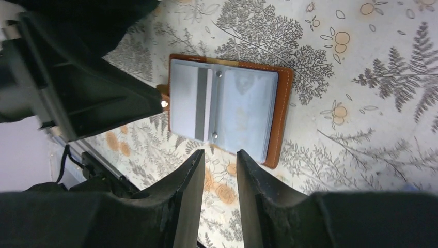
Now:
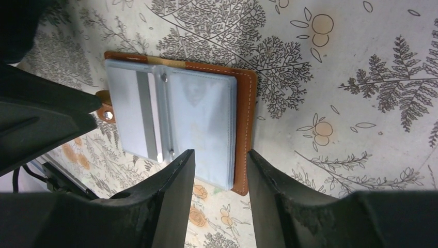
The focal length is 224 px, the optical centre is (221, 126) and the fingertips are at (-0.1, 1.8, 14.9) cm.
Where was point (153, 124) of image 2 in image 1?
[204, 110]
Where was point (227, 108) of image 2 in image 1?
[268, 96]
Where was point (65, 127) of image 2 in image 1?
[141, 107]
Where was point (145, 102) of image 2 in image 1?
[201, 92]
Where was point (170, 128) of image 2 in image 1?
[217, 114]
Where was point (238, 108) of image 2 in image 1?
[276, 96]
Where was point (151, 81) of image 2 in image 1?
[209, 75]
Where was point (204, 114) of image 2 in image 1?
[250, 101]
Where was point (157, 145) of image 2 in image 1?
[205, 128]
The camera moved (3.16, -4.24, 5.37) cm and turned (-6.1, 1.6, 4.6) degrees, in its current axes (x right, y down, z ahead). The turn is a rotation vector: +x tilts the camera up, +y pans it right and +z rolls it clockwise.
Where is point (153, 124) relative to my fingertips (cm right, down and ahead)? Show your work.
Match in image 1: (204, 110)
Lens distortion: small
Without the rotation = (204, 110) rotated by (6.1, -1.6, -4.6) degrees = (195, 87)
Shift in x = 195 - 153 = 42 px
Pixels from centre = 195 - 221 = -26 px
Depth = (focal length · move right - pixels from centre · move ahead) / shift = (224 · 3.16 - (-26) · 5.37) / 42 = (707.84 - (-139.62)) / 42 = 847.46 / 42 = 20.2 cm
Right of the camera = (x - centre x) · depth / focal length = (153 - 221) · 20.2 / 224 = -6.1 cm
Down from the camera = (y - centre y) · depth / focal length = (124 - 126) · 20.2 / 224 = -0.2 cm
Offset = (right, down, depth) - fingertips = (-6.1, -0.2, 20.2) - (-0.1, 1.8, 14.9) = (-6.0, -2.0, 5.3) cm
Would the fingertips close on that exact spot? no
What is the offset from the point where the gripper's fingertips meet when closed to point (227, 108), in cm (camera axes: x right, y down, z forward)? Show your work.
Match in image 1: (268, 96)
Lens distortion: small
Without the rotation = (268, 96) rotated by (6.1, -1.6, -4.6) degrees = (259, 68)
Shift in y = 68 - 108 = -40 px
Pixels from centre = 68 - 126 = -58 px
Depth = (focal length · move down - pixels from centre · move ahead) / shift = (224 · (-4.24) - (-58) · 5.37) / (-40) = (-949.76 - (-311.46)) / (-40) = -638.3 / (-40) = 16.0 cm
Right of the camera = (x - centre x) · depth / focal length = (227 - 221) · 16.0 / 224 = 0.4 cm
Down from the camera = (y - centre y) · depth / focal length = (108 - 126) · 16.0 / 224 = -1.3 cm
Offset = (right, down, depth) - fingertips = (0.4, -1.3, 16.0) - (-0.1, 1.8, 14.9) = (0.5, -3.1, 1.1) cm
Would the fingertips close on that exact spot? no
